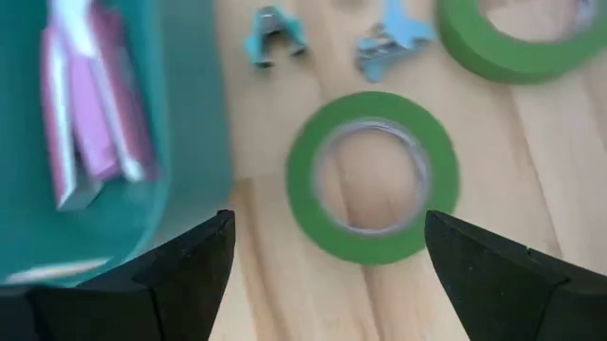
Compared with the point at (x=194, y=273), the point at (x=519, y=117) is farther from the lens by 148 mm.
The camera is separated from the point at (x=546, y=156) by 219 mm.
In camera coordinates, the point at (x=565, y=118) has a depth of 219 mm.
